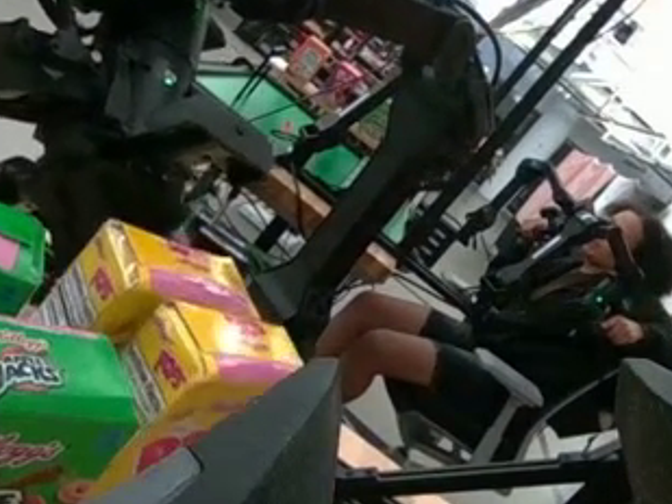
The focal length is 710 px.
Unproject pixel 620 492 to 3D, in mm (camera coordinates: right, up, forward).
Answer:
(290, -245, 680)

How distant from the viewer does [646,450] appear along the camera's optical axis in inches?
3.49

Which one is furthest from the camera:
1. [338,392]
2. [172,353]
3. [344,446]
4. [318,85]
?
[318,85]

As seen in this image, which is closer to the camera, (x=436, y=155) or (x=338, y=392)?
(x=338, y=392)

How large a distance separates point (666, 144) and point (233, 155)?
5.444 m

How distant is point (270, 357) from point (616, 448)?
51.8cm

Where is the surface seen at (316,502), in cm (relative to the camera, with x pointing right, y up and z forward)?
(-0.2, -3.2, 8.9)

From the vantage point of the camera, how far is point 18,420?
199mm

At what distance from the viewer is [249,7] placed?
0.420 meters

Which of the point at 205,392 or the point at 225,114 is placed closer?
the point at 205,392

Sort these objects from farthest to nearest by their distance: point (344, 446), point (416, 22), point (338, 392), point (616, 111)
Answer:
1. point (616, 111)
2. point (344, 446)
3. point (416, 22)
4. point (338, 392)

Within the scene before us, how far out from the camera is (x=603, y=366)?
1833mm

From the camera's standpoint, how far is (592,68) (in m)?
5.372

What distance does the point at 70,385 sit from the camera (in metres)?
0.211

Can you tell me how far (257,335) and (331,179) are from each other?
5.403 feet

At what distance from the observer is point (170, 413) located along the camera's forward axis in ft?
0.931

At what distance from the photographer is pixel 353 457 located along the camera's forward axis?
0.849 metres

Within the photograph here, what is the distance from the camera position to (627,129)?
5219 millimetres

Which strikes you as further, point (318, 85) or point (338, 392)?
point (318, 85)

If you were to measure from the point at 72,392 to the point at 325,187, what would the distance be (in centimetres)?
166.0

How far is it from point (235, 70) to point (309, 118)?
37.7 centimetres

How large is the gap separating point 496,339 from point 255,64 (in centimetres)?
116.2

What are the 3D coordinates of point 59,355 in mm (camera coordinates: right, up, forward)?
(-80, -30, 217)
